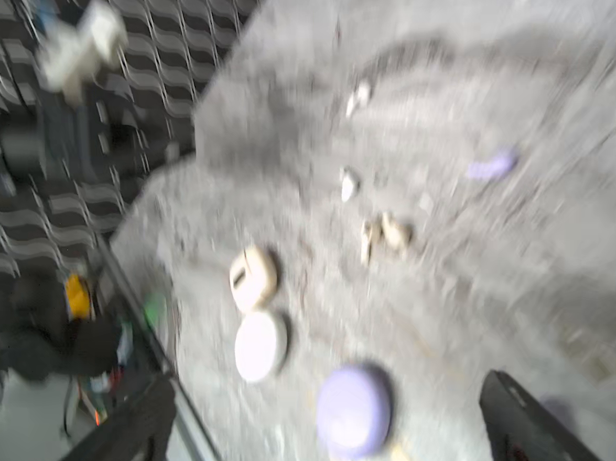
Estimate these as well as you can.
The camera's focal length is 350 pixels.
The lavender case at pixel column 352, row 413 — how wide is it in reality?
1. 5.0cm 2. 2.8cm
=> 1
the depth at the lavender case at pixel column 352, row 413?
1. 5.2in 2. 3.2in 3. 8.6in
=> 3
